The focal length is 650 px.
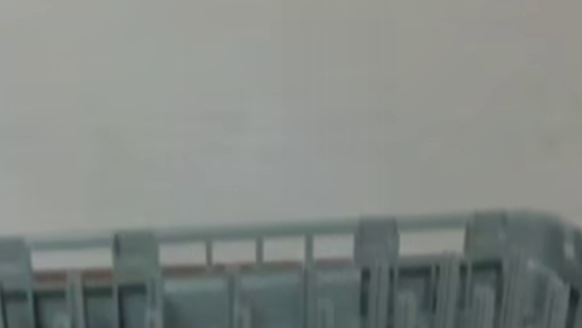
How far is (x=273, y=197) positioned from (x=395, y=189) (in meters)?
0.124

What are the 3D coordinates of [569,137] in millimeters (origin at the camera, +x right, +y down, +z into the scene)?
(283, -28, 673)

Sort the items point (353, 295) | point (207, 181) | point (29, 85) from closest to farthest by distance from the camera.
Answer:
1. point (353, 295)
2. point (29, 85)
3. point (207, 181)

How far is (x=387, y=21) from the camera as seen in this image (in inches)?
24.21

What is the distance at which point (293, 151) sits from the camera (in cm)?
63.7

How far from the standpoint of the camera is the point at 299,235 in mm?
509

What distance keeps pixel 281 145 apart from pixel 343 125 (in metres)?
0.064

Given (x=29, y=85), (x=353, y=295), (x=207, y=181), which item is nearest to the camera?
(x=353, y=295)

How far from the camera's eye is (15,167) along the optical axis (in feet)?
1.976

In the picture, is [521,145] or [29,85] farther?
[521,145]

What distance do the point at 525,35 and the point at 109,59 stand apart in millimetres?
399

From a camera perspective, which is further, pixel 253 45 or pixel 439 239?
pixel 253 45

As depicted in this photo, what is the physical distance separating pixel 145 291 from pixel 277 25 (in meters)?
0.268

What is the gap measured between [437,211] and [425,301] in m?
0.182

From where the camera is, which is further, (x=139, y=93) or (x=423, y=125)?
(x=423, y=125)

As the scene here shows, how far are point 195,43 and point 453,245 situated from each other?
11.36 inches

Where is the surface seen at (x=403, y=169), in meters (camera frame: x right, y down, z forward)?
(0.112, 0.004, 0.658)

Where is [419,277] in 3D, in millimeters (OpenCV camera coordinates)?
(100, 88, 517)

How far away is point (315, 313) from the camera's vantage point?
49.8cm

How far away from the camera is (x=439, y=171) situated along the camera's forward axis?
664 mm

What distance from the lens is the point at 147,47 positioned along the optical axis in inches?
23.23

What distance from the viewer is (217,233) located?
1.623 ft

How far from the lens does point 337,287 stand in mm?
508
